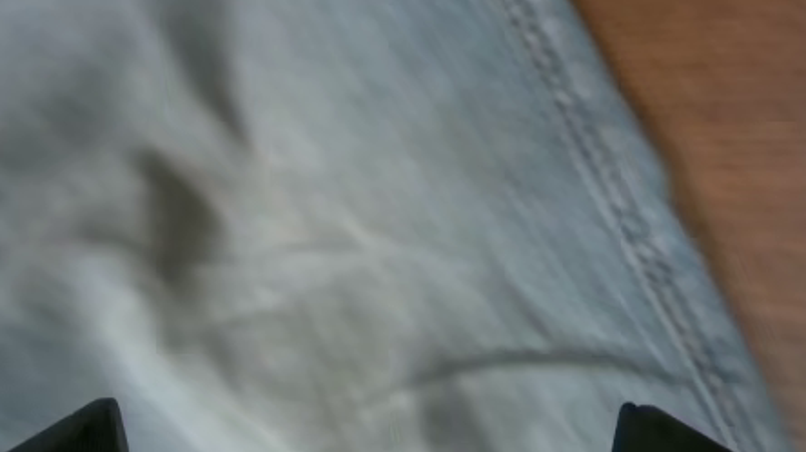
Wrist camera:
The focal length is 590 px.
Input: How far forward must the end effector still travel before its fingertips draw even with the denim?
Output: The denim is 8.0 cm ahead.
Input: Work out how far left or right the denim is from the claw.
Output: 4.1 cm left or so.
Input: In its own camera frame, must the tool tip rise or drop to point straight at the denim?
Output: Needs to go up.
